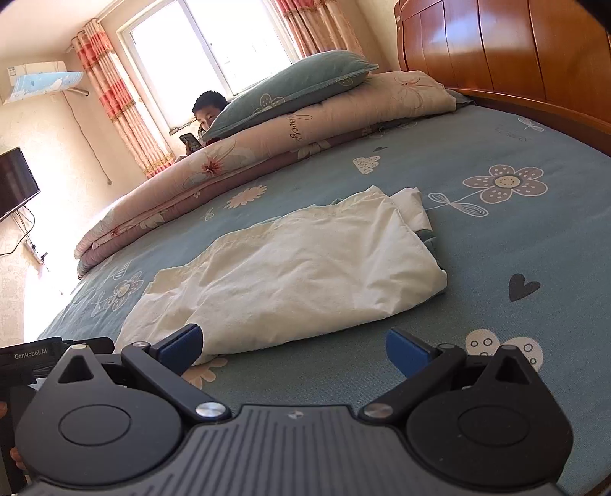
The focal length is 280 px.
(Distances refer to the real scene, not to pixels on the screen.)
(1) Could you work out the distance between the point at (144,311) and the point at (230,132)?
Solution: approx 82.1 cm
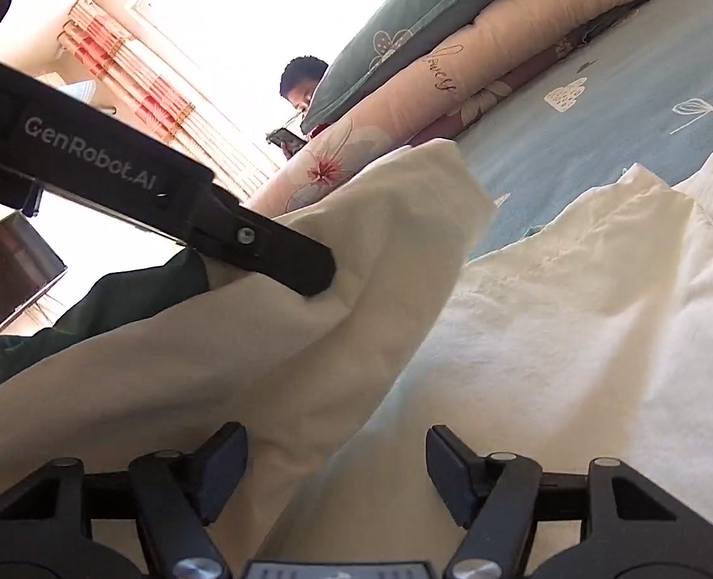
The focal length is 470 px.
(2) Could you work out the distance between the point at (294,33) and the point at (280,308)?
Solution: approx 278.1 cm
